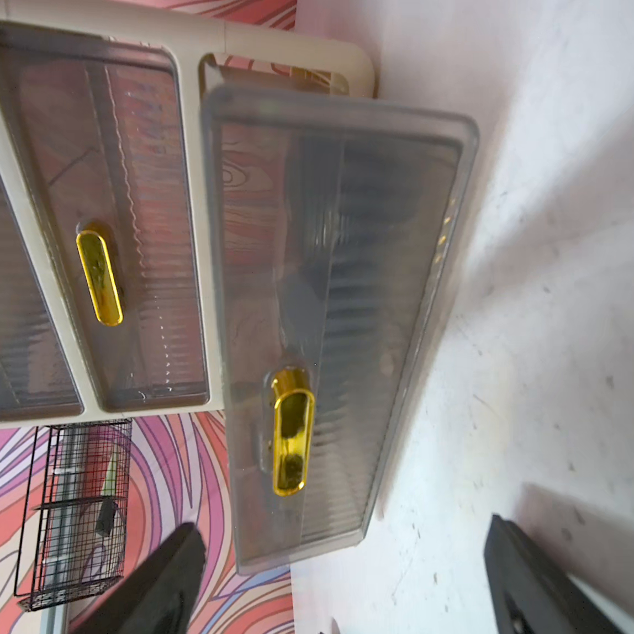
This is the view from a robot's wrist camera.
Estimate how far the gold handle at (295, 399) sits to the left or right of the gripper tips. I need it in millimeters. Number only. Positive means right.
-19
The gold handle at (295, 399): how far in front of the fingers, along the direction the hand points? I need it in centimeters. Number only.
3.7
